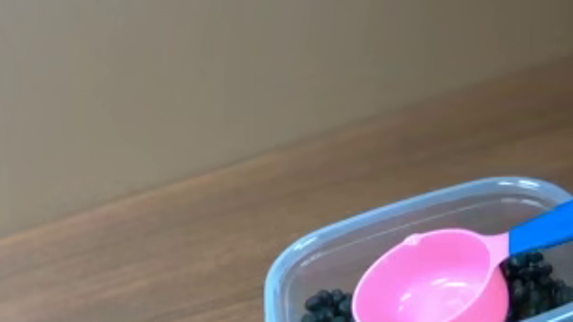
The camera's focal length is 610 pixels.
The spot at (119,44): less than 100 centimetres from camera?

yes

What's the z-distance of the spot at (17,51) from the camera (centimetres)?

57.6 centimetres from the camera.

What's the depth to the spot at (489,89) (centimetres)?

Its depth is about 61.1 centimetres.

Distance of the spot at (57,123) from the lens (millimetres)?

I'd estimate 610 millimetres.

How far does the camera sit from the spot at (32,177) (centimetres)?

About 63.2 centimetres from the camera.

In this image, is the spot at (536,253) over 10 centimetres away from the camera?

yes

